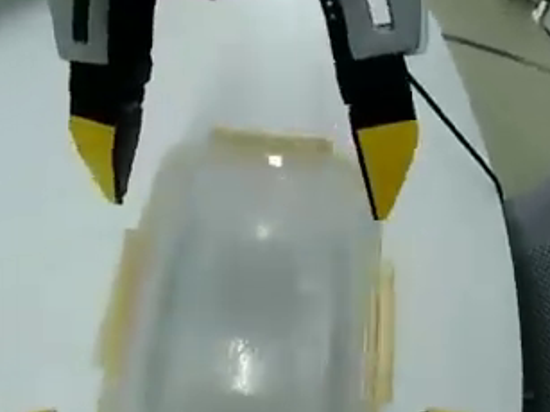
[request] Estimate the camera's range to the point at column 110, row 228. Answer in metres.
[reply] 0.239 metres.
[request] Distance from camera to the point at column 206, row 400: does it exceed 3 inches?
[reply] Yes.
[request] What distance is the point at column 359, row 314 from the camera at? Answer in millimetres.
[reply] 218 millimetres.
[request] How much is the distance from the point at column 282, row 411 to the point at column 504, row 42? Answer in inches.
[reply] 93.3 inches.
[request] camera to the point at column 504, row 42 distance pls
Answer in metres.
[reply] 1.795 metres.
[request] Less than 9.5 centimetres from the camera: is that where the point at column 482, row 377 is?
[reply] No.
